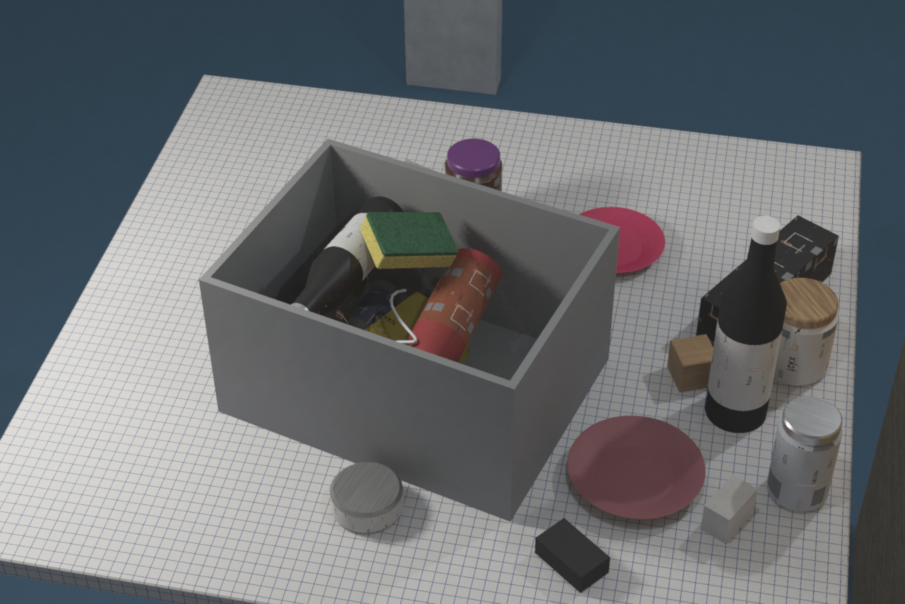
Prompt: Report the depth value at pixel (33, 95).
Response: The depth is 399 centimetres.

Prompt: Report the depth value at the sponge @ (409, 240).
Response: The depth is 194 centimetres.

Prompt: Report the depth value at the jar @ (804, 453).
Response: The depth is 181 centimetres.

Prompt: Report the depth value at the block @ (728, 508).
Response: The depth is 183 centimetres.

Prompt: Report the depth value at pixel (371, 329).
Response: The depth is 201 centimetres.

